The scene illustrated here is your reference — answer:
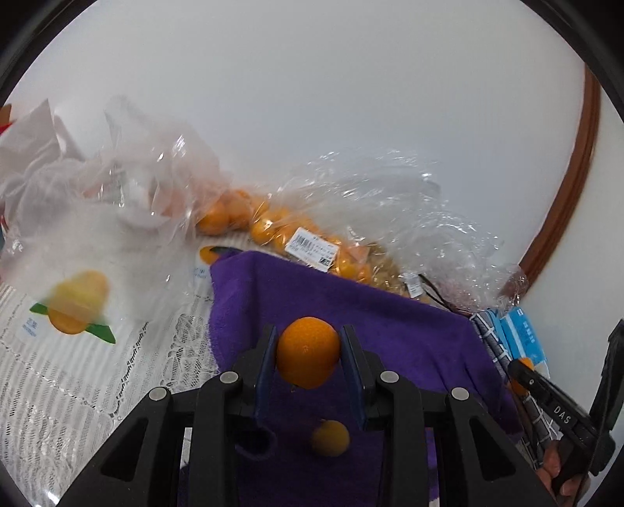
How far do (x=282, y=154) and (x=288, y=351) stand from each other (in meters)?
0.292

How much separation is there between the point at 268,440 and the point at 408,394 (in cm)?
7.3

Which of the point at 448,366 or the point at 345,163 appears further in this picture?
the point at 345,163

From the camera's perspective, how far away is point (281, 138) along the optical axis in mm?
300

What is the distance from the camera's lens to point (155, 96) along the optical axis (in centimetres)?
23.0

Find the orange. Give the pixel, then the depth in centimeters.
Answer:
(308,352), 10.3 centimeters

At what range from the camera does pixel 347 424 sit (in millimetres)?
147

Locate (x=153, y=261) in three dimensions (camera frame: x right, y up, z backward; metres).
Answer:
(-0.144, 0.009, -0.190)

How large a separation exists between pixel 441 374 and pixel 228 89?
17.88 inches

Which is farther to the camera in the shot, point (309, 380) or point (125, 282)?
point (125, 282)

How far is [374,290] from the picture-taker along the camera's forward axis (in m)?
0.251

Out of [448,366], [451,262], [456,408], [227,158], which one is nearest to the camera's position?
[456,408]

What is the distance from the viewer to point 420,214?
0.360 m

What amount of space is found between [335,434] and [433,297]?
10.73 inches

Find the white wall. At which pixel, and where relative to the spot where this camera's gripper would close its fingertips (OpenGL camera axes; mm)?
(312, 98), offset (7, 276, -140)

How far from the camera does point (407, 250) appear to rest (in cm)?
34.4

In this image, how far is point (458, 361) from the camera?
0.247 metres

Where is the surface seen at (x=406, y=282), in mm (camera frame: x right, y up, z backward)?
(135, -16, -310)

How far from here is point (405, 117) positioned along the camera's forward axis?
292mm
